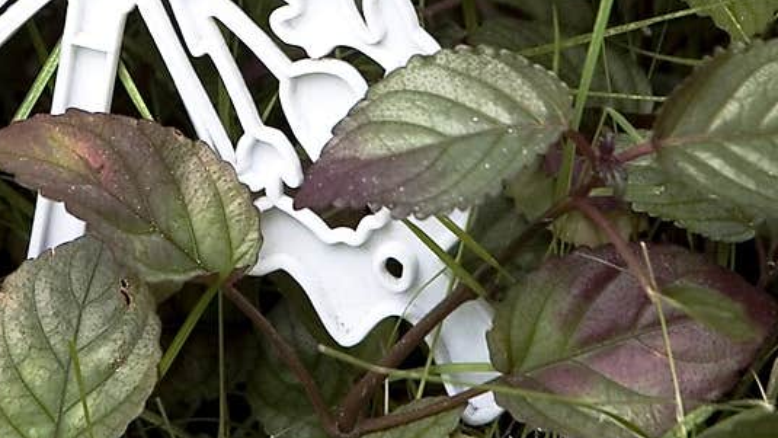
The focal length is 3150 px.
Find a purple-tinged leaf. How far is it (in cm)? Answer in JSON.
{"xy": [137, 191], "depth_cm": 82.5}
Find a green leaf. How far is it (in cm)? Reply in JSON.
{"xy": [438, 134], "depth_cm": 79.6}
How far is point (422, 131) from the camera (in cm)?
79.7
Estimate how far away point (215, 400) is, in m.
0.952
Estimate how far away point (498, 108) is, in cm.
80.1
